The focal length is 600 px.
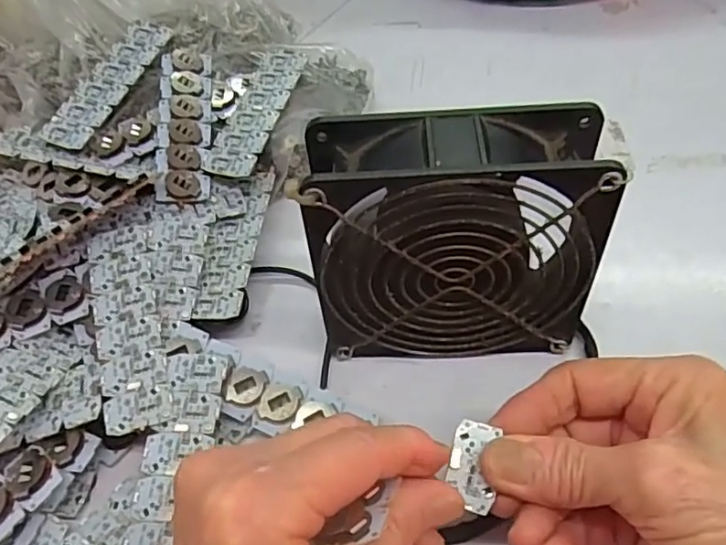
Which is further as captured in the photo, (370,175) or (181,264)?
(181,264)

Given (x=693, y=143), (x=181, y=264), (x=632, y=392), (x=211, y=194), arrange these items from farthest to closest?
(x=693, y=143), (x=211, y=194), (x=181, y=264), (x=632, y=392)

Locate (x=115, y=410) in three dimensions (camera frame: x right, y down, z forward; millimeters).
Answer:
(-108, 60, 263)

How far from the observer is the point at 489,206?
0.719 ft

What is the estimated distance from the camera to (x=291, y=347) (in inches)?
12.13

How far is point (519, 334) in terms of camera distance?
281mm

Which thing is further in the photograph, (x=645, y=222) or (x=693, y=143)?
(x=693, y=143)

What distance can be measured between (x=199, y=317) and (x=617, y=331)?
210mm

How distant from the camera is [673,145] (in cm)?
39.2

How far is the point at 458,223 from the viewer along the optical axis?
0.746 feet

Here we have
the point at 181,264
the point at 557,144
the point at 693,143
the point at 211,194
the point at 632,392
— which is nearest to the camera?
the point at 632,392

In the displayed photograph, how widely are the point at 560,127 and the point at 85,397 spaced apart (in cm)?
23.4

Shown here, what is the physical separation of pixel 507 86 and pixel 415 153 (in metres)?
0.266

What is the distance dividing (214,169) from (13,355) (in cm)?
13.8

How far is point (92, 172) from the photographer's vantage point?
33.9 cm

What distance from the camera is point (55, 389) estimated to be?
27.2 cm

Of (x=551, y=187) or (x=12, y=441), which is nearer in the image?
(x=551, y=187)

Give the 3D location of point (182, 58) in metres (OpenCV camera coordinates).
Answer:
(-0.113, -0.133, 0.374)

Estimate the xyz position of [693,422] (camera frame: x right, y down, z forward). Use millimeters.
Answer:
(105, 48, 190)

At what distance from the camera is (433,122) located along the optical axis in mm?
230

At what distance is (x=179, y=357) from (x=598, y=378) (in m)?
0.180

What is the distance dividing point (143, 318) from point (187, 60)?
0.178 m

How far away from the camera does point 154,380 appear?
270 millimetres
